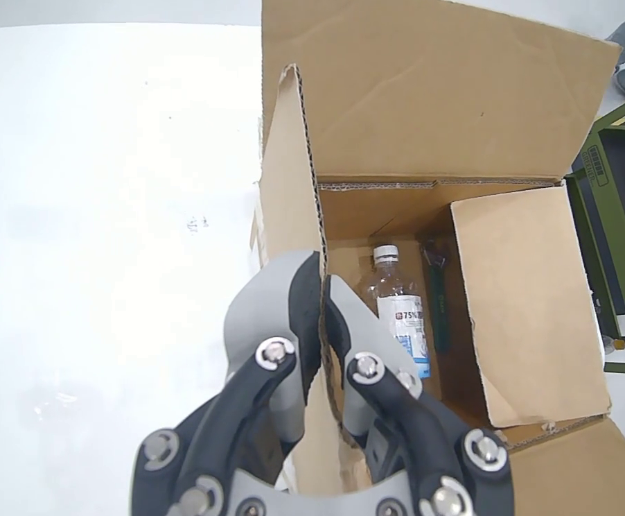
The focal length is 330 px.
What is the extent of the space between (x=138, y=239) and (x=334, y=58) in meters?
0.284

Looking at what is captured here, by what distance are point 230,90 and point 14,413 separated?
43.0 centimetres

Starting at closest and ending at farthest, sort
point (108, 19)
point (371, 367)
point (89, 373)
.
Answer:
point (371, 367) → point (89, 373) → point (108, 19)

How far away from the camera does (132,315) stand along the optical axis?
1.154 ft

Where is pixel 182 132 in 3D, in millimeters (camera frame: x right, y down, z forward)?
(-157, -152, 410)

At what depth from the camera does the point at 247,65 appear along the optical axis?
0.451 m

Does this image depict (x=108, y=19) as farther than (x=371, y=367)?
Yes

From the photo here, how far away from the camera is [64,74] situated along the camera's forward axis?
39.3 cm

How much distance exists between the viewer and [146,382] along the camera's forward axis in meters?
0.339

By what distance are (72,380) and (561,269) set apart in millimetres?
497

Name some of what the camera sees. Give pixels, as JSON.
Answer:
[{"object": "clear bottle", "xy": [401, 313]}]

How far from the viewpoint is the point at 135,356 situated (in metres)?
0.343

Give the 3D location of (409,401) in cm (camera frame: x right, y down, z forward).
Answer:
(2.3, 3.5, 7.7)

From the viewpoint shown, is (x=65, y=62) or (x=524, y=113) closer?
(x=524, y=113)

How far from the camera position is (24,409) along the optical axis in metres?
0.308

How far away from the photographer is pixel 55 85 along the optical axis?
1.273 ft

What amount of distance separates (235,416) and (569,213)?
0.375 m

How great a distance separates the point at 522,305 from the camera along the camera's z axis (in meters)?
0.302
